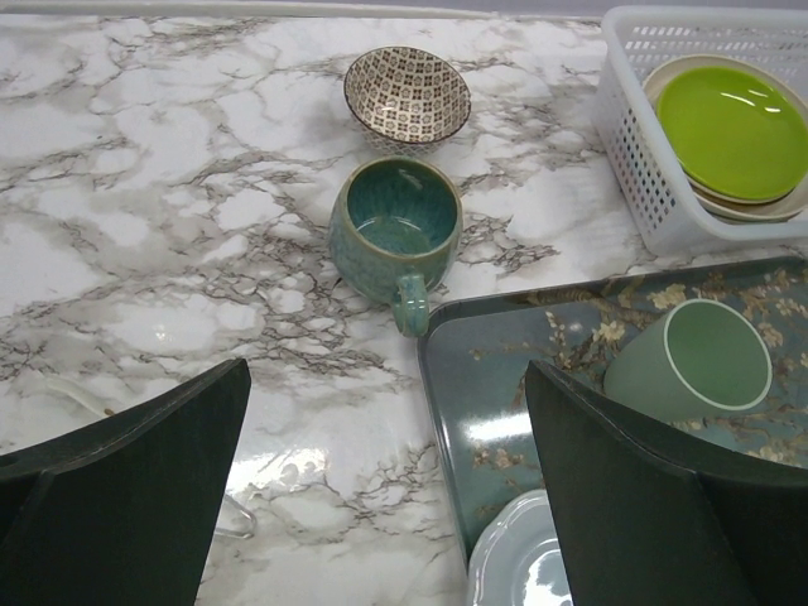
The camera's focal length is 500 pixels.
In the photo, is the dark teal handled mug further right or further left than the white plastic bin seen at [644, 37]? left
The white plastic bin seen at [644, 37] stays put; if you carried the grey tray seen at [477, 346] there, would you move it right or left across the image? right
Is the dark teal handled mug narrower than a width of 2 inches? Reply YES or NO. NO
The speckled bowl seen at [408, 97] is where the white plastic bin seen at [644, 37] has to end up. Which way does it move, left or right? left
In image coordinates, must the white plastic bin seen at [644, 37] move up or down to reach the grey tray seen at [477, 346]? down
